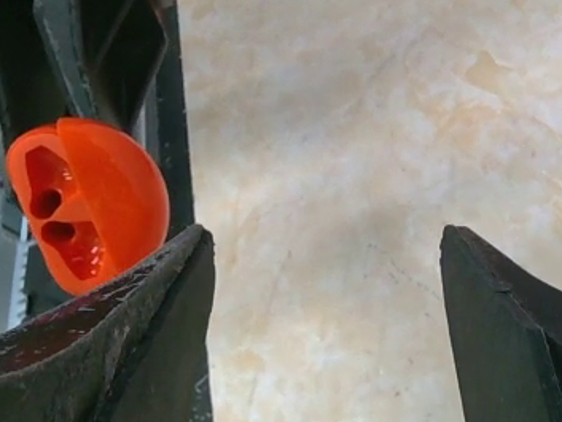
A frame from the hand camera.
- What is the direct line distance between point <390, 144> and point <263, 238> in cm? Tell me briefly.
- The distance is about 11 centimetres.
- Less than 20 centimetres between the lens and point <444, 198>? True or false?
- False.
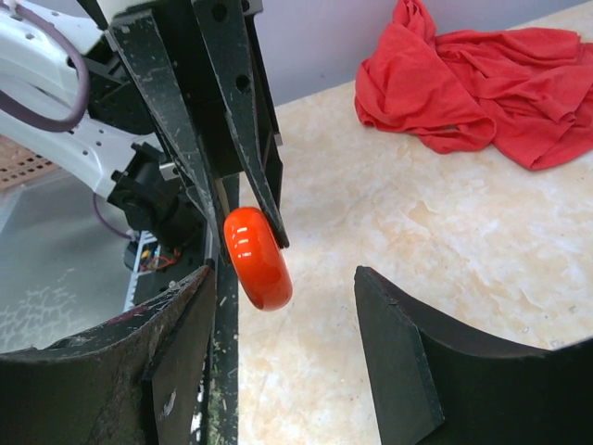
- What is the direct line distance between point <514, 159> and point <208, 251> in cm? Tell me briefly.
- The distance is about 42 centimetres.
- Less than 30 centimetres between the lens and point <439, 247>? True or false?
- False.
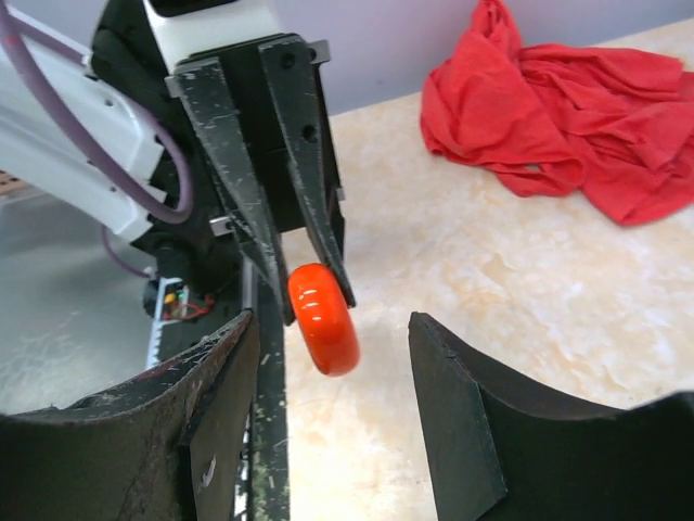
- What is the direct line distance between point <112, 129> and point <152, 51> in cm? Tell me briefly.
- The distance is about 7 centimetres.
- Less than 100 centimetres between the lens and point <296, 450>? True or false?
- True.
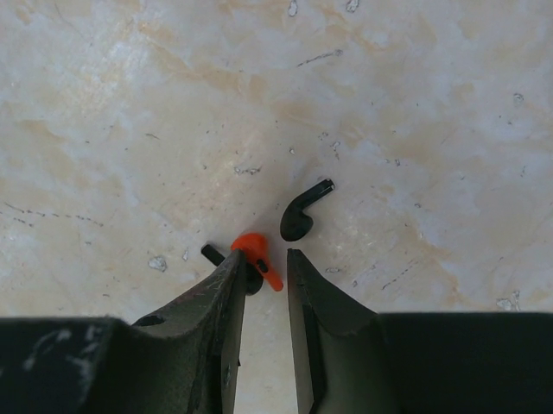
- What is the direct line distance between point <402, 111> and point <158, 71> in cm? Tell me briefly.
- The distance is about 11 centimetres.
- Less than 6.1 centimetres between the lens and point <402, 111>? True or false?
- False.
